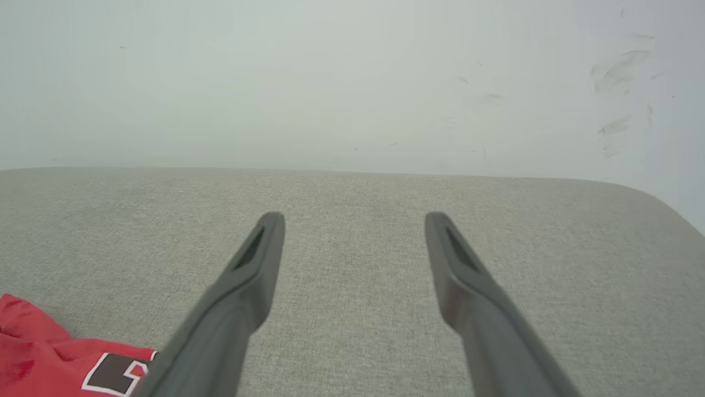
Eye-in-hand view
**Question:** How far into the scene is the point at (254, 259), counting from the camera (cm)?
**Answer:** About 8.7 centimeters.

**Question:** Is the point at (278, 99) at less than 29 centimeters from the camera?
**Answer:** no

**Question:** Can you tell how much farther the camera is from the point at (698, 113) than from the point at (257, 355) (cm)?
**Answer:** Something like 30.5 centimeters.

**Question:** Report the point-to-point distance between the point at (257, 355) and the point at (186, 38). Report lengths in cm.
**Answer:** Straight line: 56.6 centimeters.

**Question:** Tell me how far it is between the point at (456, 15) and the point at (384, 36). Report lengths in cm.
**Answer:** My estimate is 11.1 centimeters.

